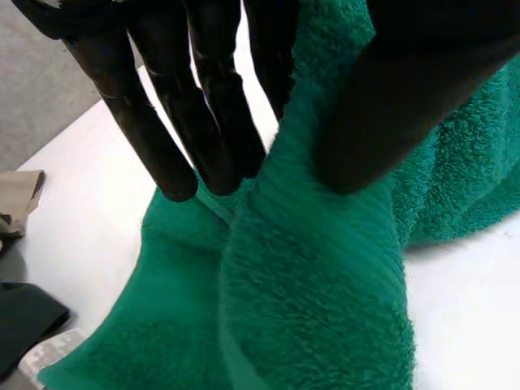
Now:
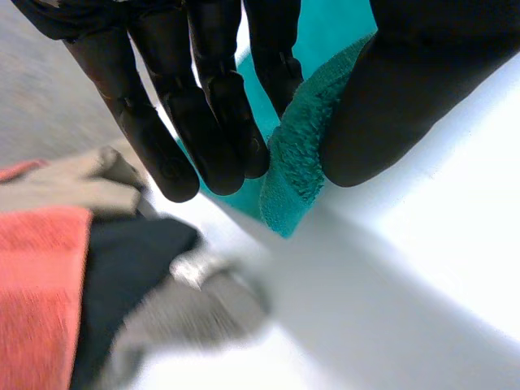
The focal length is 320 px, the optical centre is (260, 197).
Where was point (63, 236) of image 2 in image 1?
out of view
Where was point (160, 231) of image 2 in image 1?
[13, 311]
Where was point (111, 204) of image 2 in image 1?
out of view
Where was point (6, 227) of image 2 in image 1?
out of view
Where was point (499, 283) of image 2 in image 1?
out of view
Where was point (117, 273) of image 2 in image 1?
out of view
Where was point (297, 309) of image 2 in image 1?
out of view
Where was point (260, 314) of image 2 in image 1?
out of view
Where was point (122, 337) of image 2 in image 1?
out of view
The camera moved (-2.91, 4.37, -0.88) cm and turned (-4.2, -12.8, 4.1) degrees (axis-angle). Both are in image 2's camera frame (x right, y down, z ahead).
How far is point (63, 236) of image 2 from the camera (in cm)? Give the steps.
Match in image 1: out of view, so can't triangulate
Depth ≈ 24.3 cm
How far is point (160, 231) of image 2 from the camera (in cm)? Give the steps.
Match in image 1: (13, 311)
Lens distortion: small
With the camera's turn undone = (13, 311) rotated by (4.2, 12.8, -4.1) degrees = (122, 285)
Parallax in y = 285 - 231 = 54 px
Pixels from centre = 285 - 197 = 88 px
Depth = (focal length × move down - pixels from centre × move ahead) / parallax = (320 × 4.37 - 88 × (-0.88)) / 54 = (1398.4 - (-77.44)) / 54 = 1475.84 / 54 = 27.3 cm
